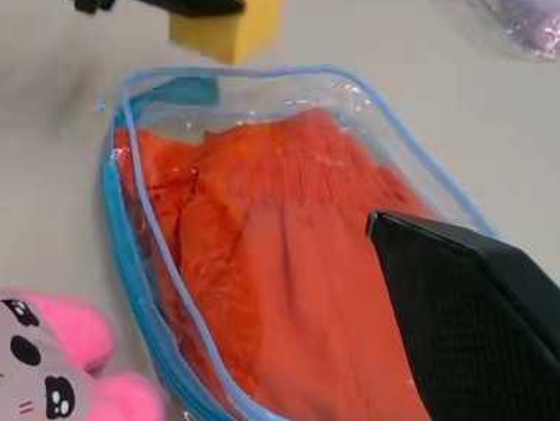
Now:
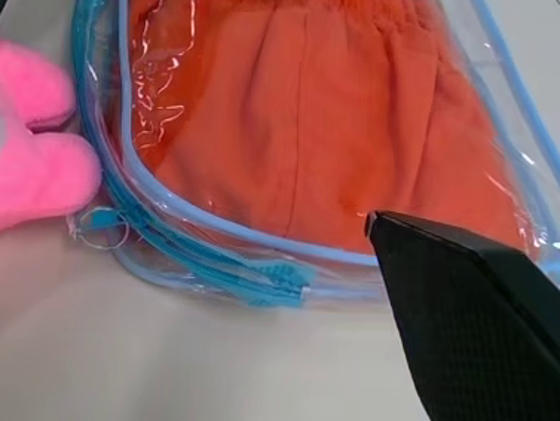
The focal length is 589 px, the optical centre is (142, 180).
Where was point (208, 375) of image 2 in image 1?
out of view
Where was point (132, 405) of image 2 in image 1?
out of view
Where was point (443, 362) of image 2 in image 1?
on the gripper
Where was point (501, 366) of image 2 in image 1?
on the gripper
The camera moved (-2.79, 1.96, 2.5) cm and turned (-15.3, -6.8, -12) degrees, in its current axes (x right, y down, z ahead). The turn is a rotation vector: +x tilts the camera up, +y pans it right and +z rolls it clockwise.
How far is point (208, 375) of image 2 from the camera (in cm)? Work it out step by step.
Match in image 1: out of view, so can't triangulate
Depth by eye ≈ 20.4 cm
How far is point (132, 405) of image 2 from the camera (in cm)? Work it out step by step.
Match in image 1: out of view, so can't triangulate
Depth by eye ≈ 19.7 cm
